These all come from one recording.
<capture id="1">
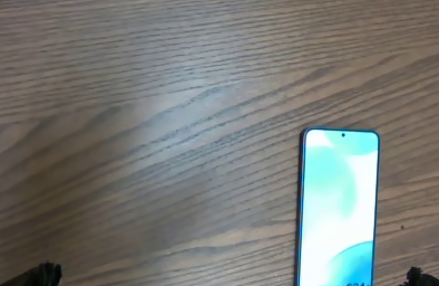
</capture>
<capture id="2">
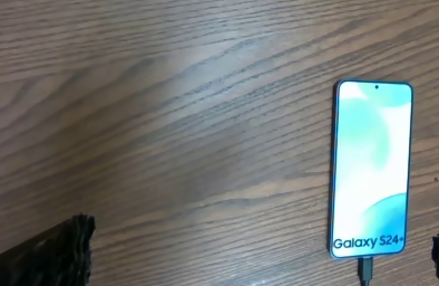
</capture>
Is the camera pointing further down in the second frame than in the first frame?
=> yes
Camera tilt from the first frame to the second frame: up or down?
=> down
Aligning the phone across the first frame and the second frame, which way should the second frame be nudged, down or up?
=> down
